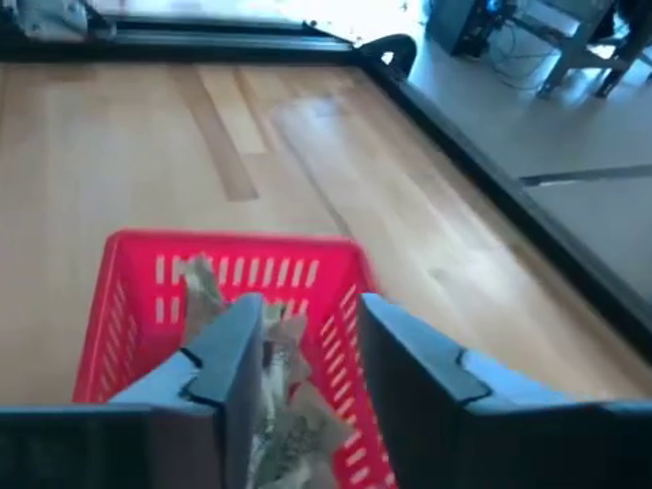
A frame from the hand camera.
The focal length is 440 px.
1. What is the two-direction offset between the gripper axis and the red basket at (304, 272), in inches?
right by 0.1, down by 1.2
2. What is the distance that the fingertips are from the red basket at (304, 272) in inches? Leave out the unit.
3.9
